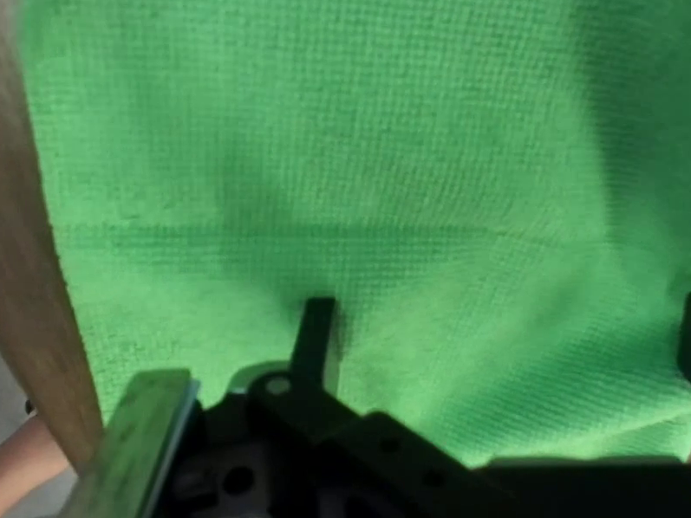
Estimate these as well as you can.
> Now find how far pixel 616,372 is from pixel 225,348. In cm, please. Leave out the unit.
10.8
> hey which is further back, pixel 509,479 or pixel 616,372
pixel 616,372
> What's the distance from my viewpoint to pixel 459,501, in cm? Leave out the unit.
7.8
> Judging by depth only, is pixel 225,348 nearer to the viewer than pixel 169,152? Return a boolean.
False
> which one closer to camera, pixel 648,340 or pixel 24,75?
pixel 24,75
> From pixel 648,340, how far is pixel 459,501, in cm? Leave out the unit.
11.1
